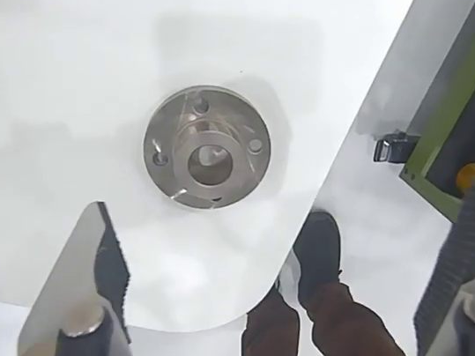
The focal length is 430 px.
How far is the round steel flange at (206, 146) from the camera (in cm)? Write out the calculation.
Physical span ≈ 5.5 cm
Edges: (162, 191), (250, 104)
Span in pixels = √((250 - 162)² + (191 - 104)²) = 124 px
Depth = focal length × physical span / span in pixels = 430 × 5.5 / 124 = 19.1 cm
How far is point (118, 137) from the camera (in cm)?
18.5
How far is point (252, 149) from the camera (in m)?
0.189
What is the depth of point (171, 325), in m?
0.239
